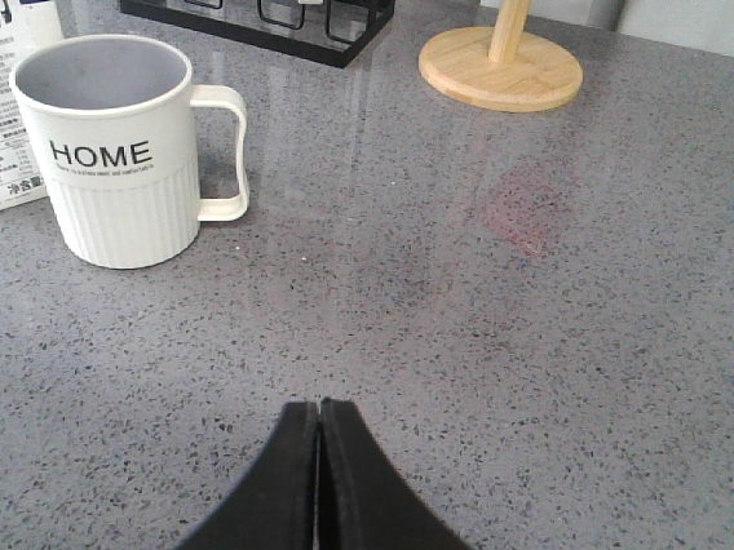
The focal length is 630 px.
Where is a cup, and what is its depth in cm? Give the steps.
Pixel: (106, 100)
Edge pixels: (106, 35), (181, 250)
Span in the image = sqrt((181 - 106)^2 + (250 - 35)^2) = 228 px
Physical span: about 11.6 cm
Depth = focal length * physical span / span in the image = 630 * 11.6 / 228 = 32.1 cm
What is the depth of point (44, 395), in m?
0.287
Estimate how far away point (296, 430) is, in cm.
9.9
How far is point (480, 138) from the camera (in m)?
0.458
